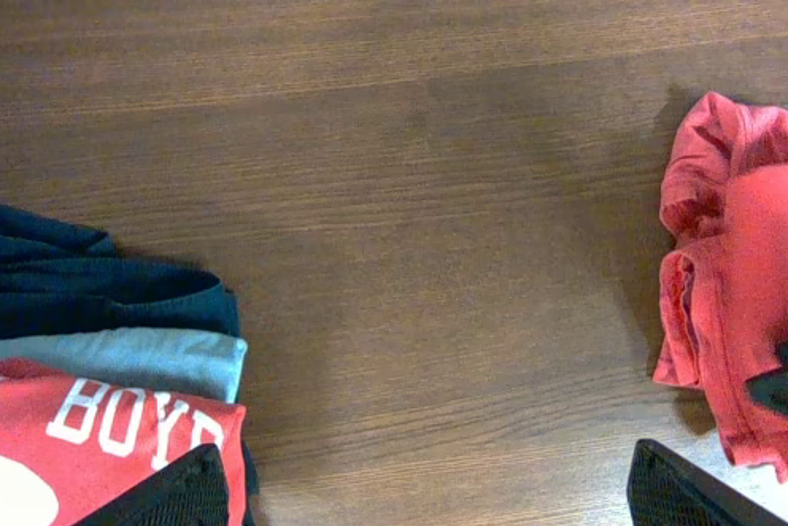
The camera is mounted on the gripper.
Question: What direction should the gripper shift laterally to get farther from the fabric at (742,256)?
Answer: left

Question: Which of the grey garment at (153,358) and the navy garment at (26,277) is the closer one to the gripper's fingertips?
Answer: the grey garment

